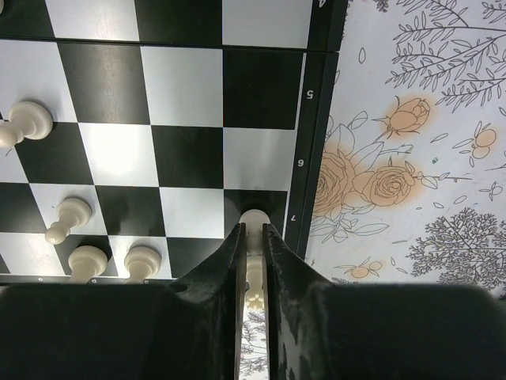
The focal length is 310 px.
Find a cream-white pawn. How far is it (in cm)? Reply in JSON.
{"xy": [143, 260], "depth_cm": 16.7}
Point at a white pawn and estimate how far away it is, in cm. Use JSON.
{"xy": [30, 122], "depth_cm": 12.4}
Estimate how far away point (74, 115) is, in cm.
13.1
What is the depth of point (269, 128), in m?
0.137
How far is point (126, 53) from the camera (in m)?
0.119
